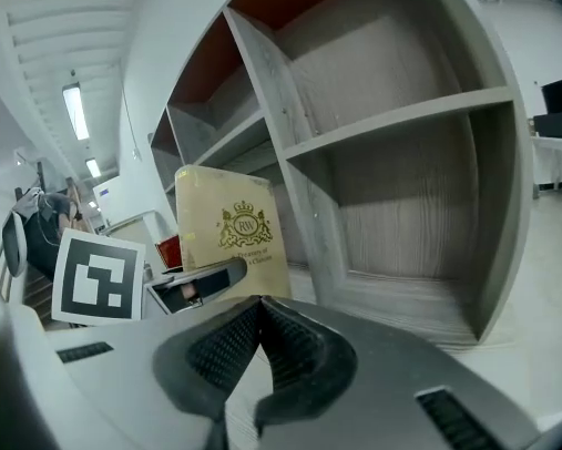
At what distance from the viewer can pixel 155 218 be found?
4.889ft

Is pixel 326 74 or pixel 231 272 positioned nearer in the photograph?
pixel 231 272

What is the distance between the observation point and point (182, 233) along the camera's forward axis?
18.1cm

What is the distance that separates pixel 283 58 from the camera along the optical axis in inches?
8.55

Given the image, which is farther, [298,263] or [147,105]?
[147,105]

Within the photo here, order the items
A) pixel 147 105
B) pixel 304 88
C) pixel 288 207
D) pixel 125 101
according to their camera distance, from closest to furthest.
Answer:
pixel 304 88, pixel 288 207, pixel 147 105, pixel 125 101

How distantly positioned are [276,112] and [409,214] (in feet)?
0.89

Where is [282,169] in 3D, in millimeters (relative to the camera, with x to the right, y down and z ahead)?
(2, -73, 211)

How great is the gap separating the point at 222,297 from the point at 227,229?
79mm

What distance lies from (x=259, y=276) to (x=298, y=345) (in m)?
0.15

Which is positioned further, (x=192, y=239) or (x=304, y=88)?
(x=304, y=88)

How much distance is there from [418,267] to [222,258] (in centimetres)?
34.7

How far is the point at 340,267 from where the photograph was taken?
0.33 m

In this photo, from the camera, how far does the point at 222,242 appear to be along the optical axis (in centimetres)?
19.3

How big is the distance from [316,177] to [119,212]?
13.954ft

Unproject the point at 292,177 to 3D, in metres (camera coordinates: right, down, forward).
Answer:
(0.015, -0.061, 0.211)

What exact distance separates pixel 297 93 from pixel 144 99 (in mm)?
1169

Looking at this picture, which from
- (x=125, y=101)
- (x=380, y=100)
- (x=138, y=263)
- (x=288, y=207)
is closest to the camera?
(x=138, y=263)

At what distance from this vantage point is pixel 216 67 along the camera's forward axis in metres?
0.27

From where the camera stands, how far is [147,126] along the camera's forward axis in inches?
31.30

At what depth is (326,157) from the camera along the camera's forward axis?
0.964ft

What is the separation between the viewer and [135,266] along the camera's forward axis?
96 mm

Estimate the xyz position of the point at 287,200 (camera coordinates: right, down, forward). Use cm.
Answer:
(1.7, -6.1, 40.7)
